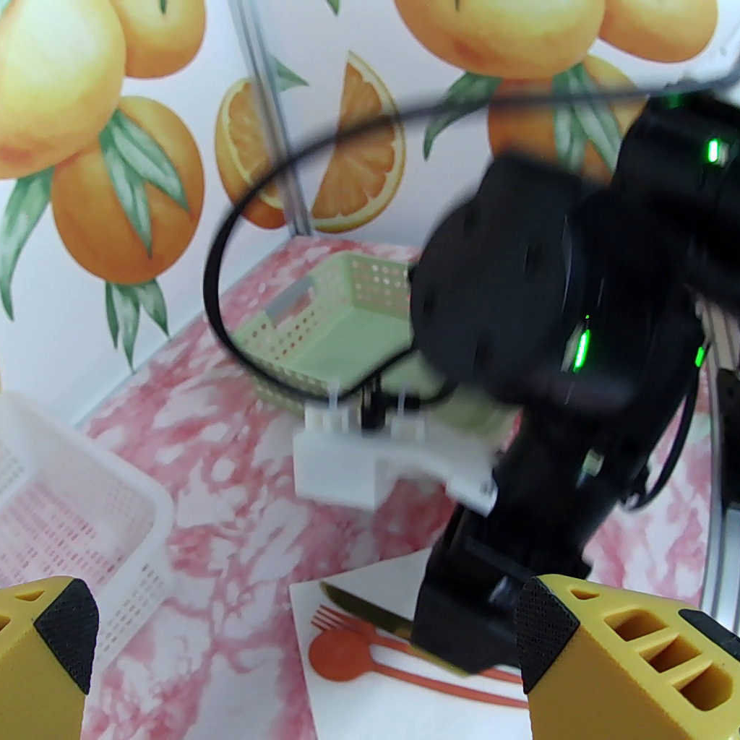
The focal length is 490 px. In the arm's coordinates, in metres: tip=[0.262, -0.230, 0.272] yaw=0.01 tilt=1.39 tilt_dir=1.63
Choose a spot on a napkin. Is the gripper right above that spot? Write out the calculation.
Napkin: at (373, 708)
Where the gripper would land: below the picture
Gap right in the picture ≈ -0.002 m
Gap up in the picture ≈ 0.028 m
Picture right, in the arm's axes = (cos(yaw), sin(yaw)) = (cos(0.01), sin(0.01)) = (1.000, 0.010)
Picture up, in the arm's axes = (-sin(yaw), cos(yaw)) = (-0.010, 1.000)
Move = gap right · picture right + gap up · picture up = -0.002 · (1.000, 0.010) + 0.028 · (-0.010, 1.000) = (-0.002, 0.028) m
Goal = tip + move = (0.262, -0.230) + (-0.002, 0.028) = (0.260, -0.202) m
Length of the move = √((-0.002)² + 0.028²) = 0.028 m
Lined up (within 0.02 m)? 0.028 ≥ 0.02, so no
